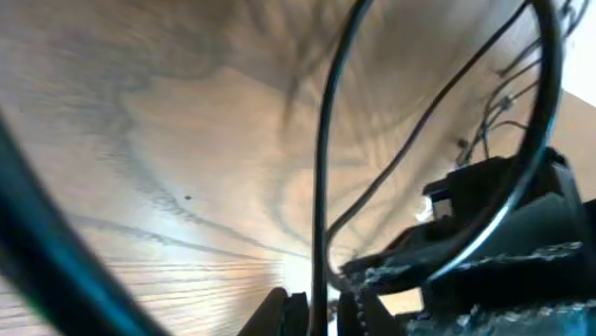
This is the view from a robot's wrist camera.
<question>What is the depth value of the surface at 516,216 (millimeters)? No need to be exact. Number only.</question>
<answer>116</answer>
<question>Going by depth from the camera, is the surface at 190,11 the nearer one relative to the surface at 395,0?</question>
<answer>yes</answer>
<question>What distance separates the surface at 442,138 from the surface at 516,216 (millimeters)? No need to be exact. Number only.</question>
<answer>316</answer>
